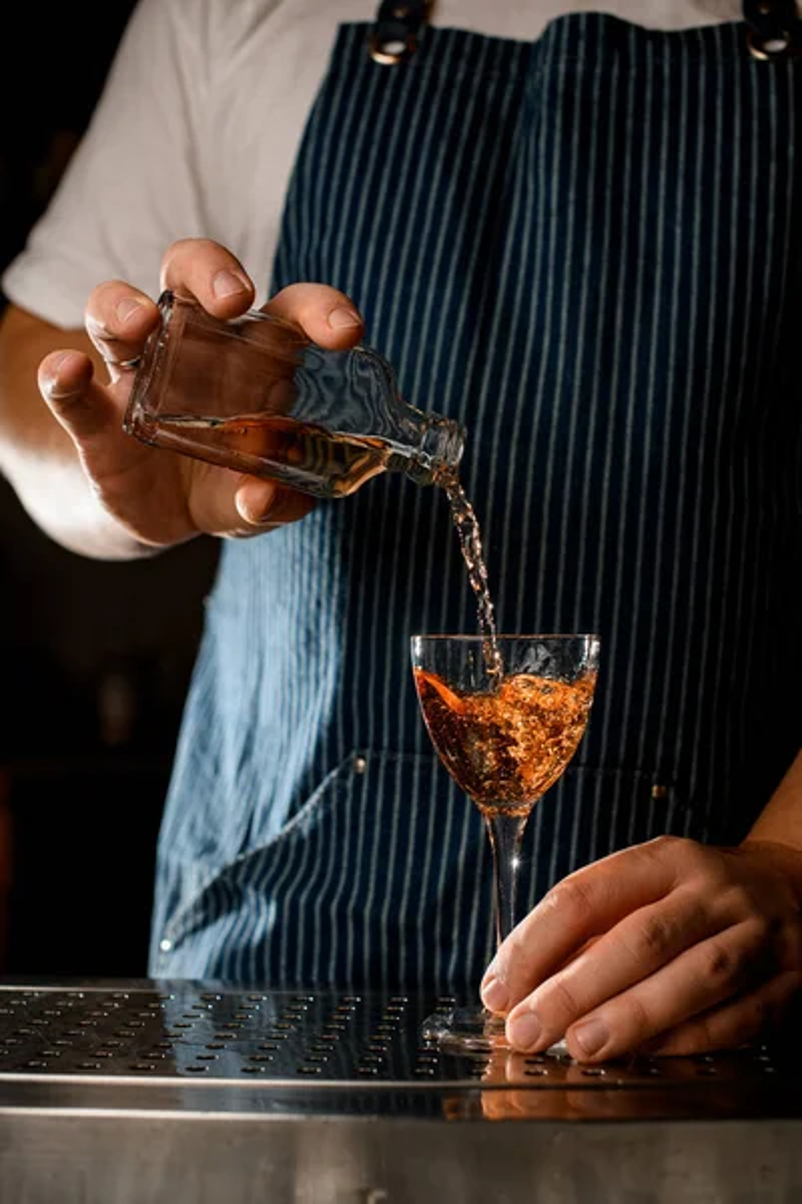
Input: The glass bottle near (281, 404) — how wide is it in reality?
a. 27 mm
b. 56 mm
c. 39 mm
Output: b.
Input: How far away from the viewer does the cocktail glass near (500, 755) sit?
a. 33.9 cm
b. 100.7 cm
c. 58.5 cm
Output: b.
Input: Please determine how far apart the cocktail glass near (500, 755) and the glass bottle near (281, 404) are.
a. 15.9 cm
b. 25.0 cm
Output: a.
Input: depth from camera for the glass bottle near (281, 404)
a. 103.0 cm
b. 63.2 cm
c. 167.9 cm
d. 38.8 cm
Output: a.
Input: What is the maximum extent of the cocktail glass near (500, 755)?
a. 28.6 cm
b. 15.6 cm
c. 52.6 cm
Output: b.
